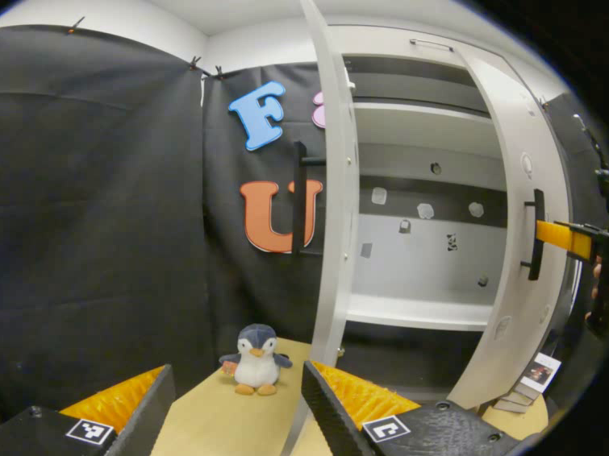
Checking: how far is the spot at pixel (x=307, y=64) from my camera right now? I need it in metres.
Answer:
Somewhere near 0.905 m.
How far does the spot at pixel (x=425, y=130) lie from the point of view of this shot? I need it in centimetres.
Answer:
Depth: 52.0 cm.
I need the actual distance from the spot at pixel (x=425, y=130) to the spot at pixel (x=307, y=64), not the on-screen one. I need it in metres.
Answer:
0.704 m or so.
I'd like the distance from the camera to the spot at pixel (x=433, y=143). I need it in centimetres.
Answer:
Its depth is about 59.6 cm.
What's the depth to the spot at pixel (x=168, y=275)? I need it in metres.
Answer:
The depth is 0.752 m.
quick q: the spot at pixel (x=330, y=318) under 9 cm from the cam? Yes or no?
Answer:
No.
